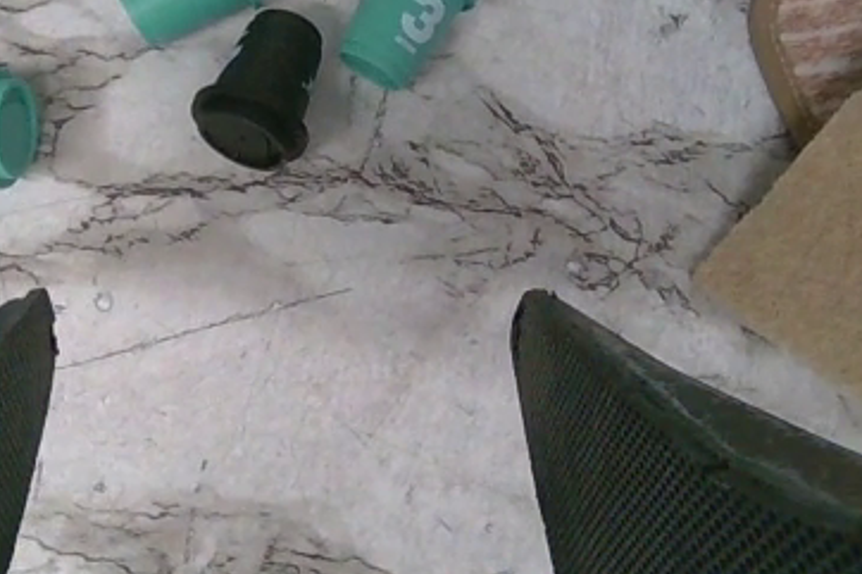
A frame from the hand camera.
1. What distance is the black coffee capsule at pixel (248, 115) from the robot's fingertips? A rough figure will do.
Measured from the fingertips, the black coffee capsule at pixel (248, 115) is 13 centimetres away.
